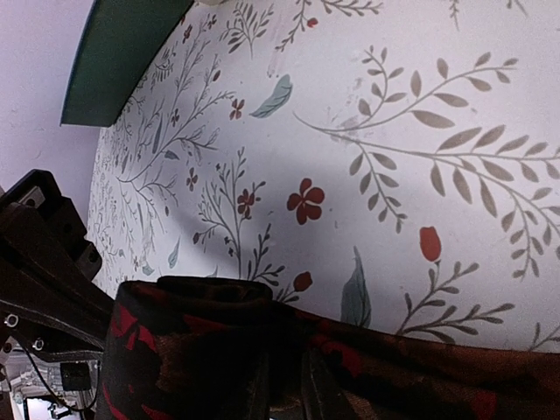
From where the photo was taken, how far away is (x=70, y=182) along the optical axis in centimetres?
53.2

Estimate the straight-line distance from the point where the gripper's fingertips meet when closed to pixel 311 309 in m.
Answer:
0.02

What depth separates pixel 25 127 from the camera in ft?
1.45

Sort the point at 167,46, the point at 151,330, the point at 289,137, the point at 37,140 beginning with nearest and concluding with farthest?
the point at 151,330
the point at 289,137
the point at 167,46
the point at 37,140

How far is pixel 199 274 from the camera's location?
0.532 feet

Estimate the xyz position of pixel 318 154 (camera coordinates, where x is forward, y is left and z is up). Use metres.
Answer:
(0.106, -0.013, 0.019)

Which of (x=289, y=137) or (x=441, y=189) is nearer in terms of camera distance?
(x=441, y=189)

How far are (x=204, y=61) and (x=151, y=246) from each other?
145 millimetres

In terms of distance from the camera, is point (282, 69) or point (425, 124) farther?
point (282, 69)

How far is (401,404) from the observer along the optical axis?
69 millimetres

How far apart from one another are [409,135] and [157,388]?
0.10 meters

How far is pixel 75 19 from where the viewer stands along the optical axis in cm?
43.7

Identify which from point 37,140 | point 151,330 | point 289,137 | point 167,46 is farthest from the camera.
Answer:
point 37,140

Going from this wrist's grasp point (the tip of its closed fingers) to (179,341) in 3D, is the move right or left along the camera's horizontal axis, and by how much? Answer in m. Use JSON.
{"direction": "left", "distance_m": 0.028}

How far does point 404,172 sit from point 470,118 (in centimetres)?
2.5

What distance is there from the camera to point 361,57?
9.3 centimetres

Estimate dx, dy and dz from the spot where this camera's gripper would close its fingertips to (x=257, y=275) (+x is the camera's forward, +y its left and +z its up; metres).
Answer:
(0.032, 0.012, 0.024)

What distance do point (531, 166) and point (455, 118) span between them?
2.5 cm

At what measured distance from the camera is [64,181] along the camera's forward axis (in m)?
0.52

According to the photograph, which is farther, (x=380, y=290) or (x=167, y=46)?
(x=167, y=46)

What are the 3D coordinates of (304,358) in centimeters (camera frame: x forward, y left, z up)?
(8.2, -0.7, -4.5)

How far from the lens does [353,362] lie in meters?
0.08

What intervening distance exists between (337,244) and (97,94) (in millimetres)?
352

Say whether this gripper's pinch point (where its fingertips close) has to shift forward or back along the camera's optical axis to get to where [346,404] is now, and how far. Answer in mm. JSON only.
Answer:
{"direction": "back", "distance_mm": 32}

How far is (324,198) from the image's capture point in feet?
0.34

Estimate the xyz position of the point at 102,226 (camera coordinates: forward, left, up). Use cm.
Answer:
(39.7, 27.1, -2.7)

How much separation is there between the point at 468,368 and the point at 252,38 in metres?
0.17
